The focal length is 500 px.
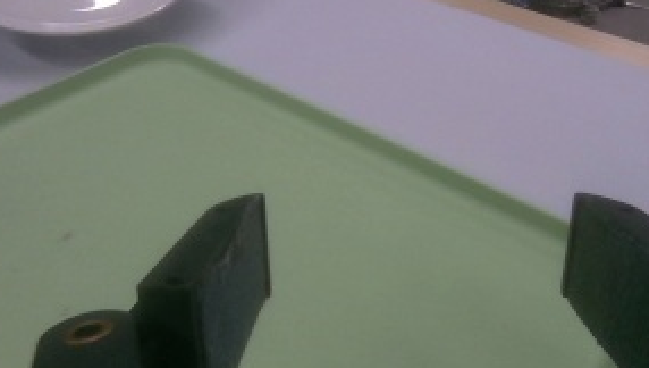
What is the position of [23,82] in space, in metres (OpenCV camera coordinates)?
(-0.216, -0.073, 0.380)

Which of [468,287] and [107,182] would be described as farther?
[107,182]

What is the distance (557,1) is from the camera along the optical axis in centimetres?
200.1

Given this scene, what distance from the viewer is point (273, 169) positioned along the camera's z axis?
304 millimetres

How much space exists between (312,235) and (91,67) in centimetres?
22.1

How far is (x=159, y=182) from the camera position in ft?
0.977

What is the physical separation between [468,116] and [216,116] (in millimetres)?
173

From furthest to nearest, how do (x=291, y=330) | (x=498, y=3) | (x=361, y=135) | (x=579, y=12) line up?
(x=579, y=12), (x=498, y=3), (x=361, y=135), (x=291, y=330)

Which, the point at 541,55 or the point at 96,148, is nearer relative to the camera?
the point at 96,148

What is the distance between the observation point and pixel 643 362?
0.237 ft

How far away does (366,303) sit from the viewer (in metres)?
0.233

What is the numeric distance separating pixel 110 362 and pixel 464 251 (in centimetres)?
21.7

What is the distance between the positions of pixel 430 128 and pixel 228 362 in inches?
10.90

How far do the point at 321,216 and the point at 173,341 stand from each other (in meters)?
0.207

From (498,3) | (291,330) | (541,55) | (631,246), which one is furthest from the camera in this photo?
(498,3)

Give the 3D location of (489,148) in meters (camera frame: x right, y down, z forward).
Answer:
(0.107, -0.023, 0.313)

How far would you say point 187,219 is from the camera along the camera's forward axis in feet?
0.907

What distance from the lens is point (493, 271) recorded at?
242 mm

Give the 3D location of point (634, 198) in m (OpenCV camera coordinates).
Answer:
(0.186, 0.009, 0.278)

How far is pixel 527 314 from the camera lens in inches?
8.77

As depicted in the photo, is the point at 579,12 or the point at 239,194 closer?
the point at 239,194

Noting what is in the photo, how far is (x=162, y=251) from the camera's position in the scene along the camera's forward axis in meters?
0.261

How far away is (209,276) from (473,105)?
0.312 m
